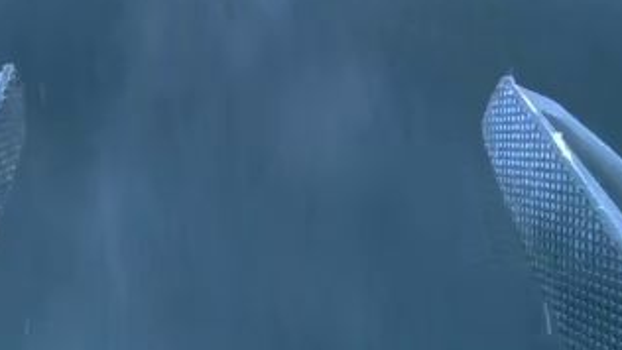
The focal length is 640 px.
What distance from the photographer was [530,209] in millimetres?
125

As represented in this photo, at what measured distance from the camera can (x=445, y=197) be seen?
0.332m

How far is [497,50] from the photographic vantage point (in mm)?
333

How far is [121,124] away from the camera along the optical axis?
1.029 feet

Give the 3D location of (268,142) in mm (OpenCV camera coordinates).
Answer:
(-22, -16, 322)

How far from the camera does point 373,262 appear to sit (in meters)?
0.329

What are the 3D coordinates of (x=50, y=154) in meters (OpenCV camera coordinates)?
(-0.133, -0.010, 0.310)

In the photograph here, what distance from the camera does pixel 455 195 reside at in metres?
0.332

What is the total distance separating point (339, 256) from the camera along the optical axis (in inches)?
12.87

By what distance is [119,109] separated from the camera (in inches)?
12.33

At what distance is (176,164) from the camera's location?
1.041 ft

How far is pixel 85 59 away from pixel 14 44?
0.126 ft

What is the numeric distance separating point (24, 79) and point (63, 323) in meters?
0.126

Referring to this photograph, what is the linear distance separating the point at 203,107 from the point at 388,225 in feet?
0.357

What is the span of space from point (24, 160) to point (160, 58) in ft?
0.286

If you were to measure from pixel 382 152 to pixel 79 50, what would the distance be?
6.37 inches

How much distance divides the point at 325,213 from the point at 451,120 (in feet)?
0.254

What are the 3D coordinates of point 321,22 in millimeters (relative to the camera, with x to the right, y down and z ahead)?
(5, -77, 323)
